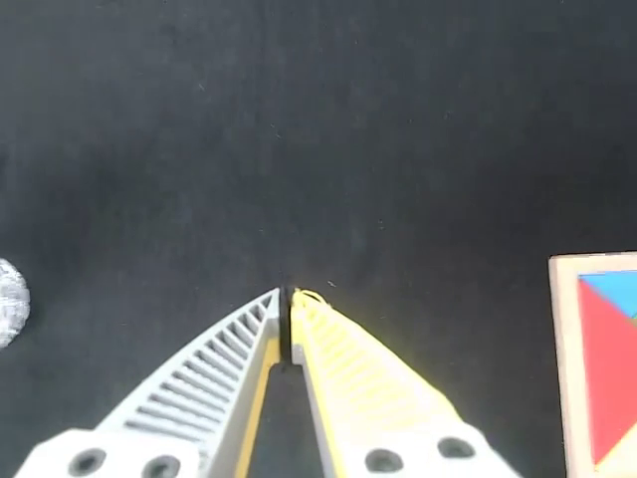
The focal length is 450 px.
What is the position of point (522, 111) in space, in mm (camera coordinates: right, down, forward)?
(116, -74, 258)

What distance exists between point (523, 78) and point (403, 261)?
0.126 m

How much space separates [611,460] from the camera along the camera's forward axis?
0.228 m

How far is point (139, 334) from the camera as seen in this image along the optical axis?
26.9 cm

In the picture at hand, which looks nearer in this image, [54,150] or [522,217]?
[522,217]

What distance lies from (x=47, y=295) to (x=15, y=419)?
0.254 ft

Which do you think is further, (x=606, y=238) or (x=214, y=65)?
(x=214, y=65)

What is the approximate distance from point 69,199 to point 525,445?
301 millimetres

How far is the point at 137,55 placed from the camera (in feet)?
0.956

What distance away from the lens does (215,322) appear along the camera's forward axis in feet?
0.866

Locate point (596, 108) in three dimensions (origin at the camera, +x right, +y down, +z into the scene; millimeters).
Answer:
(156, -74, 253)

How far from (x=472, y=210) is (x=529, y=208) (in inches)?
1.19

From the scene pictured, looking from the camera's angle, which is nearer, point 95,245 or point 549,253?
point 549,253

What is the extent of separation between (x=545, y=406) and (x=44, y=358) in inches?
11.43

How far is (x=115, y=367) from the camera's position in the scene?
0.882 feet

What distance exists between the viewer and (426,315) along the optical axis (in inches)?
9.86

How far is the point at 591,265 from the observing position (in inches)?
9.46

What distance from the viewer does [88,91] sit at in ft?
0.959

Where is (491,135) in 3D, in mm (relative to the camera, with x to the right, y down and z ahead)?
(99, -60, 258)

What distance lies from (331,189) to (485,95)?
104mm

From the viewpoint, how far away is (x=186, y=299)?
0.879ft
